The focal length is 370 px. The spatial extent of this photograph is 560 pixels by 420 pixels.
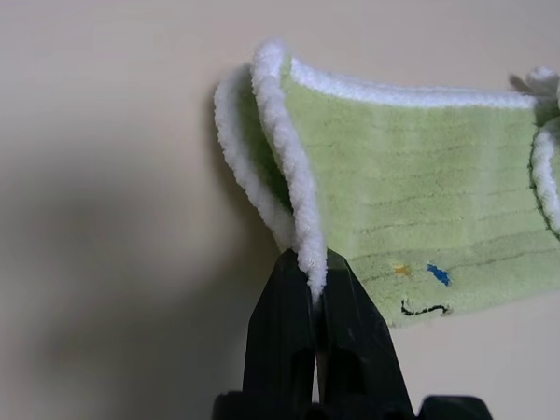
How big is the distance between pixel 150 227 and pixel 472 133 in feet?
0.528

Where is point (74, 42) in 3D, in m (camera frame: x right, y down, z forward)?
(-0.091, -0.074, 0.160)

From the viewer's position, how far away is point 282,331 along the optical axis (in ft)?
0.255

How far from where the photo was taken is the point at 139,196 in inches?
5.97

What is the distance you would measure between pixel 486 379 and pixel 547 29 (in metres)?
0.299

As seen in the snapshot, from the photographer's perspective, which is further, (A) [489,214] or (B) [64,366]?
(A) [489,214]

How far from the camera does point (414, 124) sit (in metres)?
0.176

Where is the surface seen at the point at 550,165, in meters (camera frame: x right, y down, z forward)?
(0.143, -0.023, 0.196)

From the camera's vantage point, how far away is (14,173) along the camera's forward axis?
13.7 cm

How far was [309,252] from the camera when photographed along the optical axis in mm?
100

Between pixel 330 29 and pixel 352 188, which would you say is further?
pixel 330 29

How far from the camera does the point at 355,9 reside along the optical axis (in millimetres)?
235

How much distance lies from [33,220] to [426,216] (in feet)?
0.522

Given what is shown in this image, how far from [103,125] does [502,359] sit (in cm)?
23.5

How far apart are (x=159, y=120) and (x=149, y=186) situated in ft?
0.103

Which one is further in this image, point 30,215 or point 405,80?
point 405,80

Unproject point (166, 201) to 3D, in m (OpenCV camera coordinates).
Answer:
(-0.048, -0.004, 0.155)

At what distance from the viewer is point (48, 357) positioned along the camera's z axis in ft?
0.406

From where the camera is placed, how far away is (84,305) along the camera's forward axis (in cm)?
13.3

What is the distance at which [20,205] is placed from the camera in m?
0.134

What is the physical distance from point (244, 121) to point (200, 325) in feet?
0.269
